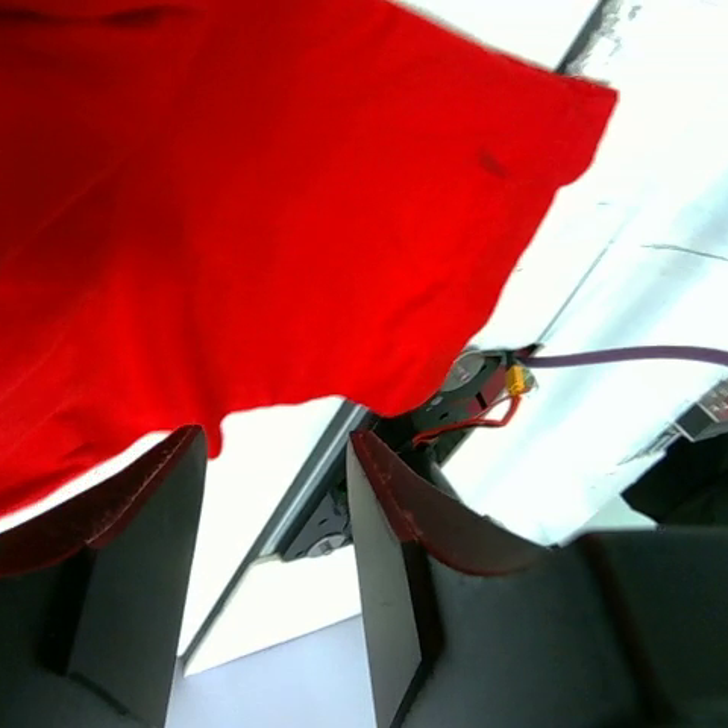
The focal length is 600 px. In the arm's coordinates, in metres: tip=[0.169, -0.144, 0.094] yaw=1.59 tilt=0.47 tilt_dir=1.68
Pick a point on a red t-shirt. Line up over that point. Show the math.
Red t-shirt: at (123, 214)
Where the gripper would land: (178, 270)
Error right in the picture ≈ -0.013 m
Error up in the picture ≈ 0.025 m
Picture right, in the arm's axes = (cos(yaw), sin(yaw)) = (cos(1.59), sin(1.59)) = (-0.019, 1.000)
Picture up, in the arm's axes = (-sin(yaw), cos(yaw)) = (-1.000, -0.019)
Move = error right × picture right + error up × picture up = -0.013 × (-0.019, 1.000) + 0.025 × (-1.000, -0.019) = (-0.025, -0.013) m
Target = tip + move = (0.169, -0.144) + (-0.025, -0.013) = (0.144, -0.157) m
Length of the move = √((-0.025)² + (-0.013)²) = 0.028 m
Lined up before the move (within 0.02 m)? 0.028 ≥ 0.02, so no
